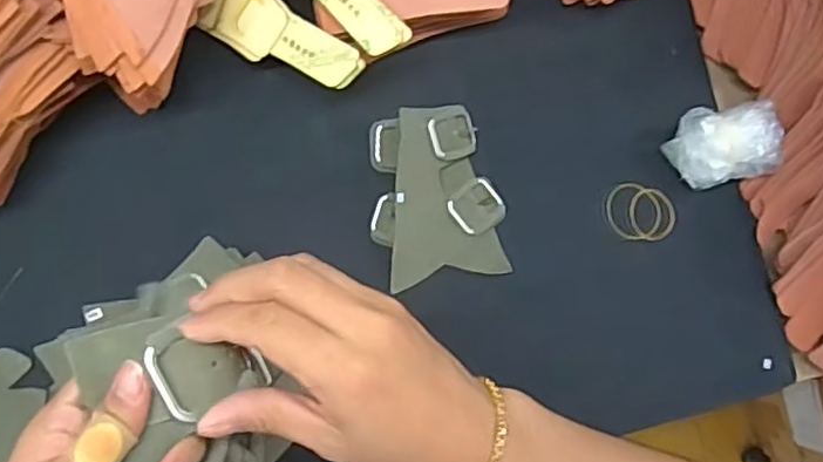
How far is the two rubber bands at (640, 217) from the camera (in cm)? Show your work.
Edges: (604, 213), (676, 213)
Real size ≈ 6.7 cm
Apparent size = 676 - 604 = 72 px
Focal length ≈ 710 px
Distance = focal length · real size / apparent size = 710 · 6.7 / 72 = 66.1 cm
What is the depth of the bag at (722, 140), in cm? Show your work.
Edges: (660, 147), (782, 146)
Real size ≈ 10.9 cm
Apparent size = √((782 - 660)² + (147 - 146)²) = 122 px
Distance = focal length · real size / apparent size = 710 · 10.9 / 122 = 63.4 cm
